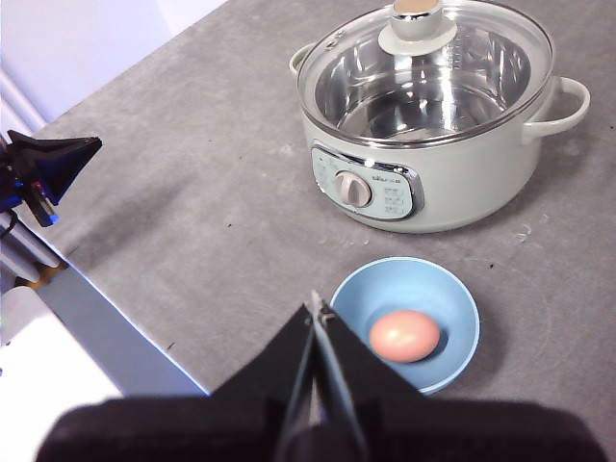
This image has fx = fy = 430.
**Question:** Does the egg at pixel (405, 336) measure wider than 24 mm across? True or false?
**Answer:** True.

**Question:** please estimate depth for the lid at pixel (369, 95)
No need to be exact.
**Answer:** Approx. 506 mm.

